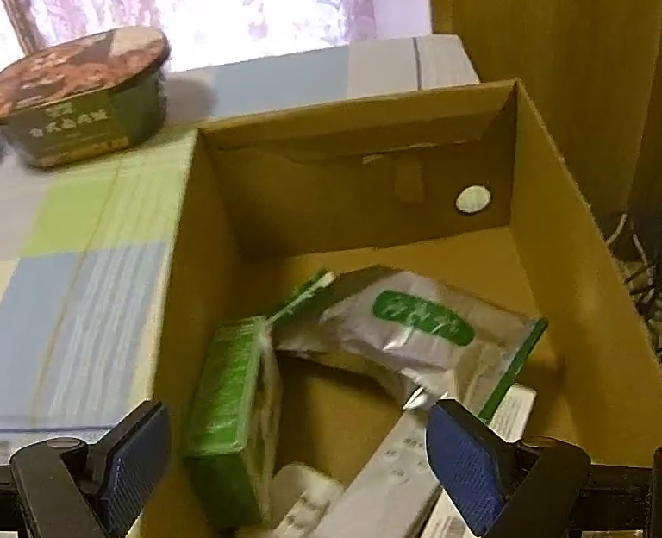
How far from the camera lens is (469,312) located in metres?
0.339

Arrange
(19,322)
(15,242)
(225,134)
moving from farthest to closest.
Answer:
1. (15,242)
2. (19,322)
3. (225,134)

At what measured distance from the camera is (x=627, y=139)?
2.681 ft

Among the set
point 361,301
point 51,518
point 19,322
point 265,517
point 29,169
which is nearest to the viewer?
point 51,518

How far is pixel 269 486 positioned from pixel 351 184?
0.210 meters

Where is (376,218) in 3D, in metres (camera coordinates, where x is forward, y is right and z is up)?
(0.460, 0.032, 0.036)

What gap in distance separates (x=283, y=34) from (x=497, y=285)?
1.304 m

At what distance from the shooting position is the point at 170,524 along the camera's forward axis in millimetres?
253

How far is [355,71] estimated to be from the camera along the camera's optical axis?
0.663 m

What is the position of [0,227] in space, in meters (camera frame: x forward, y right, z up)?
(0.564, -0.318, 0.040)

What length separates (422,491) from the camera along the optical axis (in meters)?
0.306

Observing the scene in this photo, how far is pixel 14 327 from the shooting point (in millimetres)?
476

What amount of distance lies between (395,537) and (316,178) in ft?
0.793

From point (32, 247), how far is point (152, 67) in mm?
199

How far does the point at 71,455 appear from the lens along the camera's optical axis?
9.3 centimetres

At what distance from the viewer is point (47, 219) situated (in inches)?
22.14

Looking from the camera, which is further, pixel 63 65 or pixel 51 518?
pixel 63 65

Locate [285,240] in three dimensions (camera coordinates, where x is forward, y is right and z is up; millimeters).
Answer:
(474, -33, 21)

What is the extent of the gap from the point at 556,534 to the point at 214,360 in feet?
0.945

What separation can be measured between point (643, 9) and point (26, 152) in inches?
28.34

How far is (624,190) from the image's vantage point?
34.83 inches

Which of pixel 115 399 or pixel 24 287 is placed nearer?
pixel 115 399

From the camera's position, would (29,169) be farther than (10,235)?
Yes
